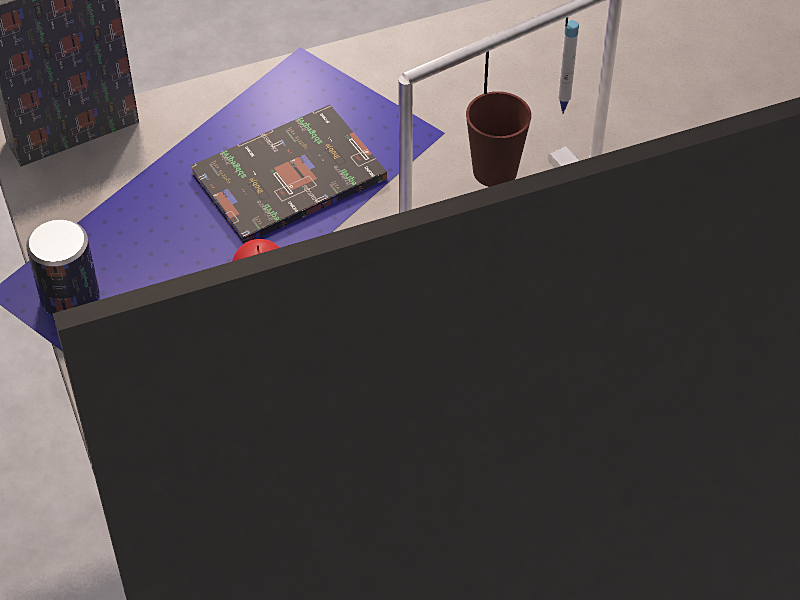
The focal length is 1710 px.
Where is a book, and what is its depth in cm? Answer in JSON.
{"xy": [287, 173], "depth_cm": 226.1}
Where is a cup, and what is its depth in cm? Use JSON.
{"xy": [497, 136], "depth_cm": 194.2}
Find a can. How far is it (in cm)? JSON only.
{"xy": [62, 265], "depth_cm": 204.4}
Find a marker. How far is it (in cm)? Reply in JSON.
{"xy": [568, 63], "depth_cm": 201.9}
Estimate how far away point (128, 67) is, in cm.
225.9
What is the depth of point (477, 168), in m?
2.01
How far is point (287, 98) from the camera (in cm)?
236.9
